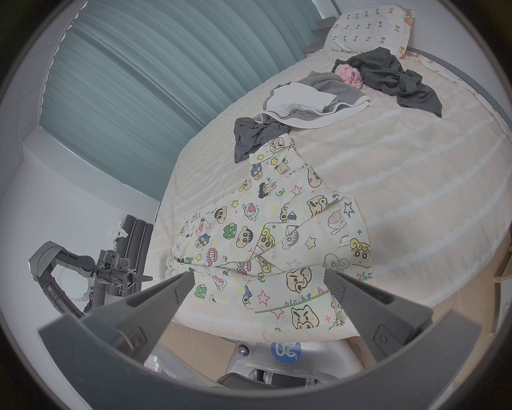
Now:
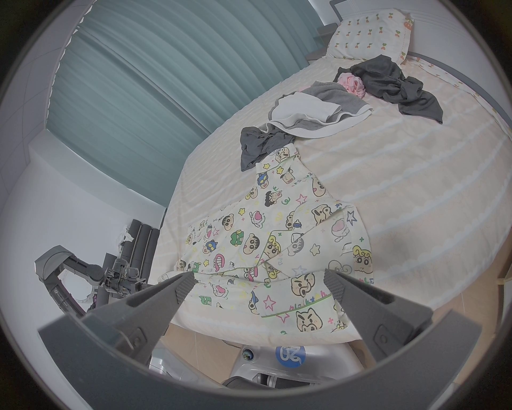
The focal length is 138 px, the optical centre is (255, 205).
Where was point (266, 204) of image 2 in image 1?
[260, 196]
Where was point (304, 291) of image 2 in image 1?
[300, 287]
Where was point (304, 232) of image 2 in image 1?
[299, 224]
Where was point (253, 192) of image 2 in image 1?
[246, 183]
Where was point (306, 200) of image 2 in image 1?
[301, 191]
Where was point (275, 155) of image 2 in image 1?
[270, 145]
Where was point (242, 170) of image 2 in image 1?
[236, 161]
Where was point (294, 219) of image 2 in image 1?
[289, 211]
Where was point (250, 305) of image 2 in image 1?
[244, 299]
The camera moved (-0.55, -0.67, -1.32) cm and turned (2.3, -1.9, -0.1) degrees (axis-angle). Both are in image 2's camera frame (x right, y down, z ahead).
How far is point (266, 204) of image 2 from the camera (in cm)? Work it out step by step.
Match in image 1: (260, 196)
Lens distortion: small
With the camera's turn undone = (260, 196) rotated by (-2.3, 1.9, 0.1) degrees = (265, 202)
Disparity in y = 202 − 204 = -2 px, too small to triangulate
Depth by eye ≈ 36.6 cm
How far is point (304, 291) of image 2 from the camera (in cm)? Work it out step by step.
Match in image 1: (300, 287)
Lens distortion: too large to triangulate
Depth by eye ≈ 19.1 cm
